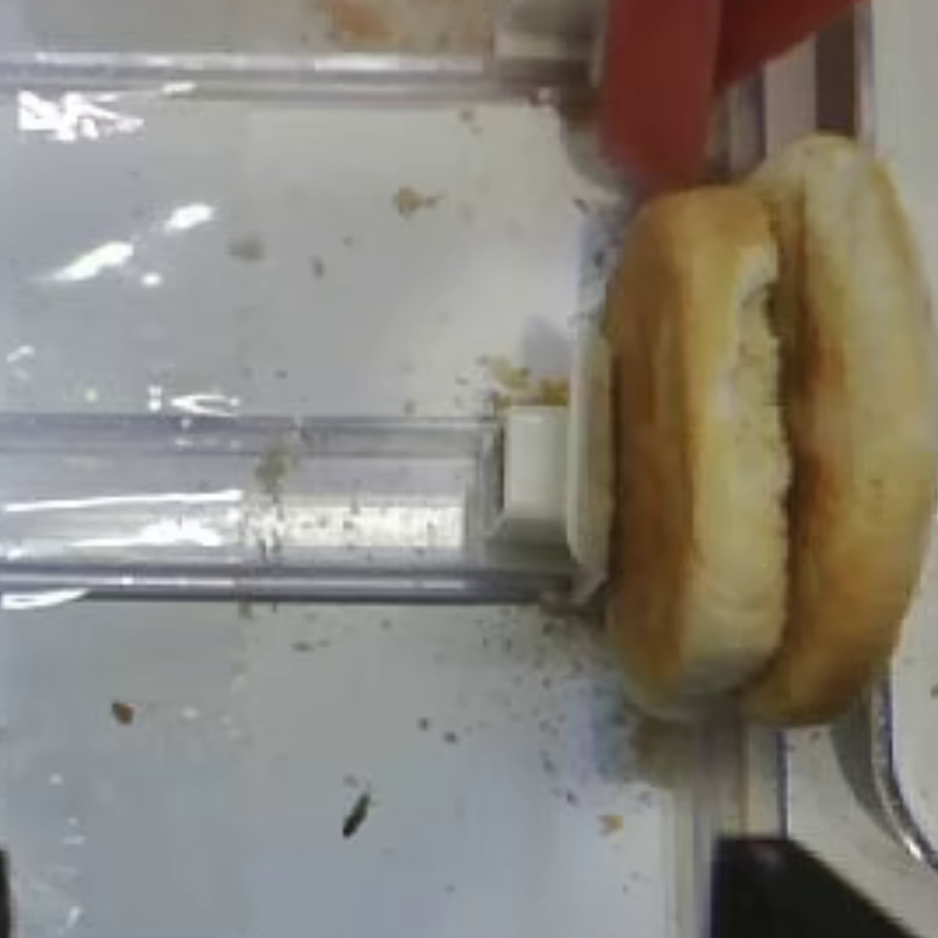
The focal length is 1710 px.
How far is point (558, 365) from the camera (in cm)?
33.4
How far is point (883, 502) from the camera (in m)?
0.235
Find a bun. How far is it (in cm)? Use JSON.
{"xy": [698, 551], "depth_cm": 24.7}
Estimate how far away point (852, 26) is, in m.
0.334
